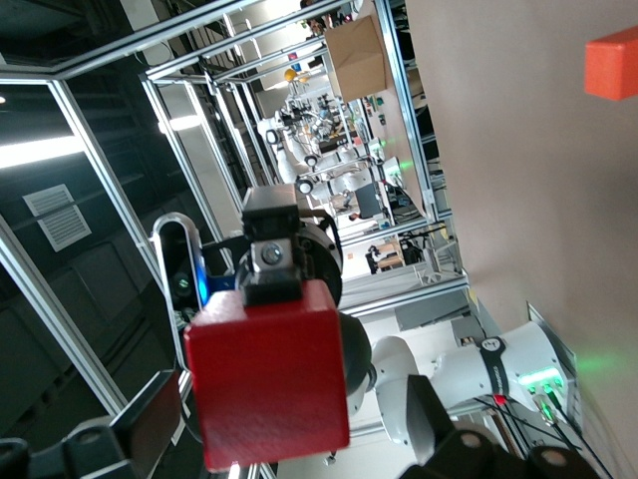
(1) How far is the red block at x=264, y=363 from where the picture was taken in inches? Round it. Reply in plain English.
Solution: Depth: 6 in.
(2) Check whether the width of the red block at x=264, y=363 is under 4 in. (Y/N)
Solution: Y
